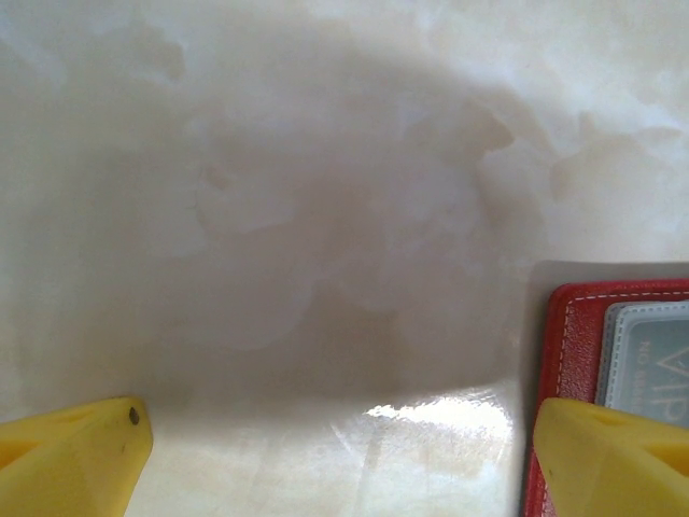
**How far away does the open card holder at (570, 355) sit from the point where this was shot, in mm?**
Looking through the camera, the open card holder at (570, 355) is about 101 mm away.

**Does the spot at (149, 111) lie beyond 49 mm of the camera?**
yes

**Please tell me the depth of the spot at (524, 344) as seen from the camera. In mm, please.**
As far as I can tell, the spot at (524, 344) is 103 mm from the camera.

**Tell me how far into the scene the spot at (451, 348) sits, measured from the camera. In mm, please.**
The spot at (451, 348) sits 101 mm from the camera.

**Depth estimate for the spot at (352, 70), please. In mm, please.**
The camera is separated from the spot at (352, 70) by 84 mm.

